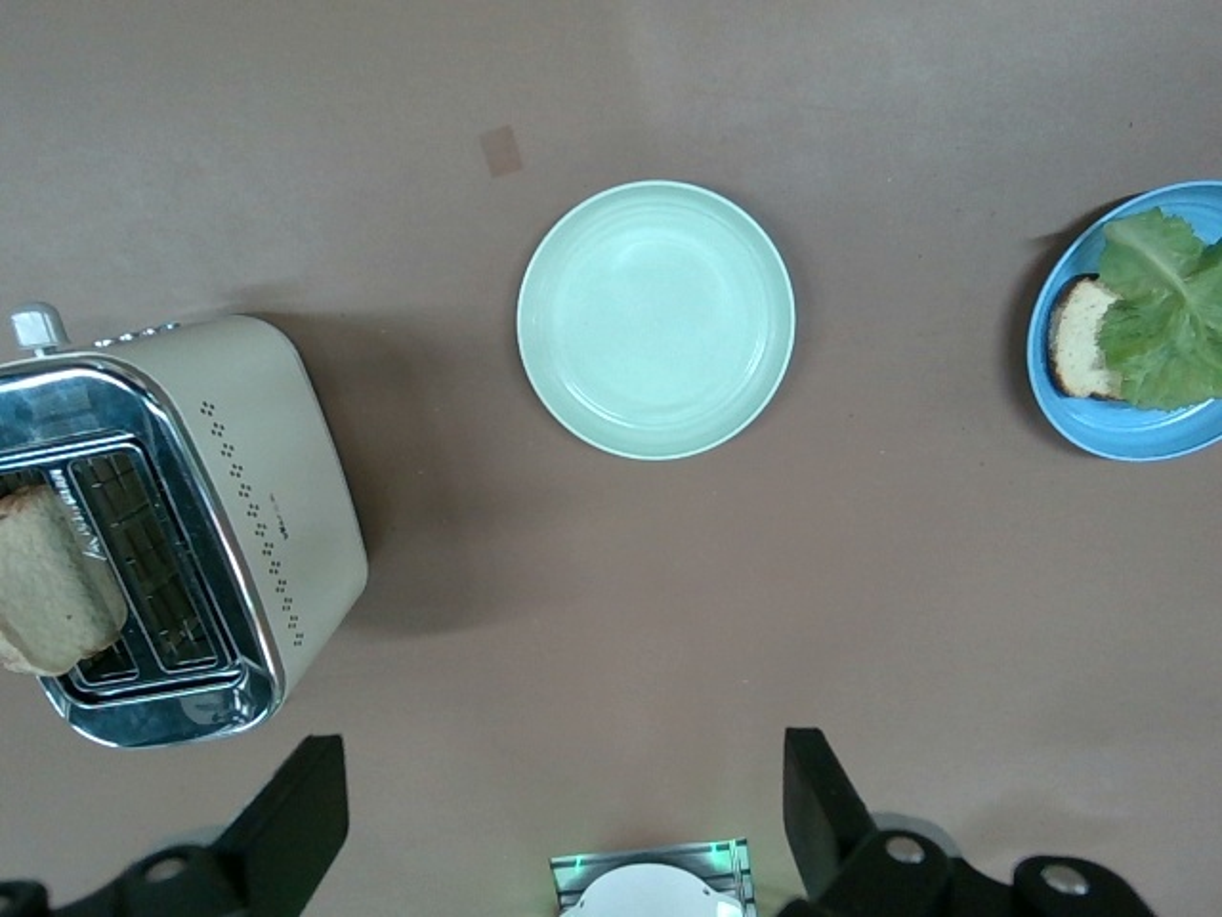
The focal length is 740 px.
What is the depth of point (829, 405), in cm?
57.1
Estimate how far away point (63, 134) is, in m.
0.52
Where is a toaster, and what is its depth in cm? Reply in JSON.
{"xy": [180, 440], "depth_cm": 40.4}
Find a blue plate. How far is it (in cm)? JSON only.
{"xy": [1110, 428], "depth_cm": 56.1}
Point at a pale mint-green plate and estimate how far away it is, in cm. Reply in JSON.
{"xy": [655, 304], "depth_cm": 54.1}
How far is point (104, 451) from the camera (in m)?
0.40
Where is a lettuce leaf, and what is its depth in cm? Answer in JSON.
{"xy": [1159, 335], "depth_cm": 50.8}
